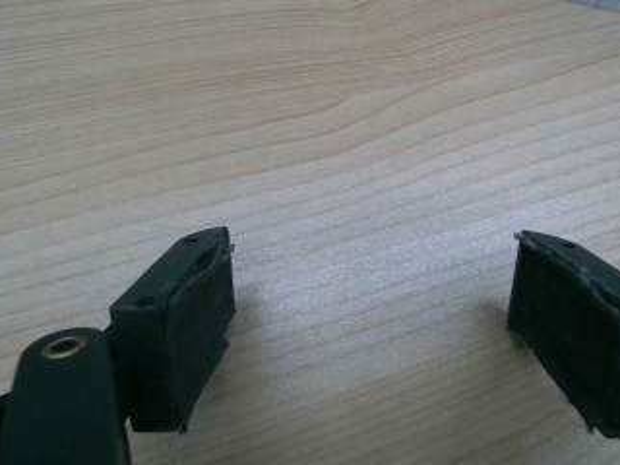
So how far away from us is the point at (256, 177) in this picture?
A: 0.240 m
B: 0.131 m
B
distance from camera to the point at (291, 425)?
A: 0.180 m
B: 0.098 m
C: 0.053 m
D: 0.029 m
B
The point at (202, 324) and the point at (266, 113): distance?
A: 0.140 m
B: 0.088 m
B
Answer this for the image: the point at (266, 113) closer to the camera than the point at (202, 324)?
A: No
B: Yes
A
